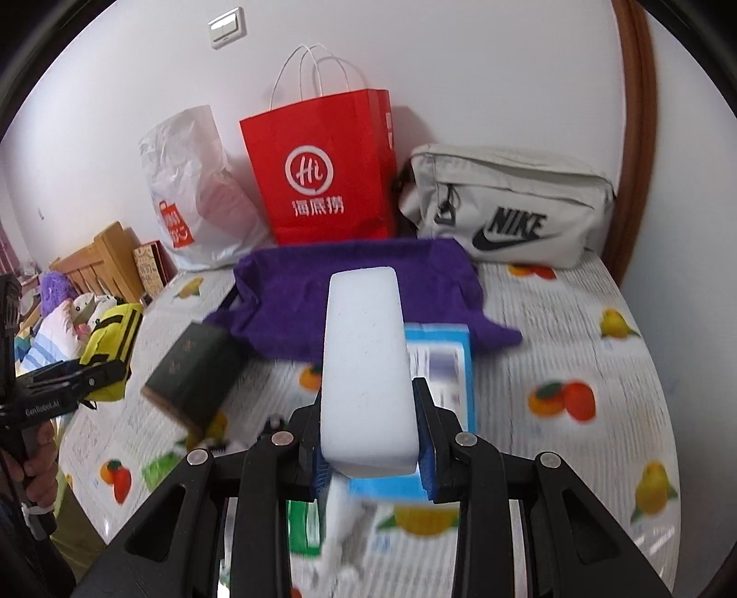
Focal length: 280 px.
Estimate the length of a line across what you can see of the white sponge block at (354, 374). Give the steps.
Actual size ≈ 3.0 cm
Opposite edges: (322, 377), (409, 369)
Size in pixels = √((409 - 322)² + (377 - 369)²) = 87 px
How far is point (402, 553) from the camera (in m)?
0.164
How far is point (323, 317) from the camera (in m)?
0.372
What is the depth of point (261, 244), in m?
0.518
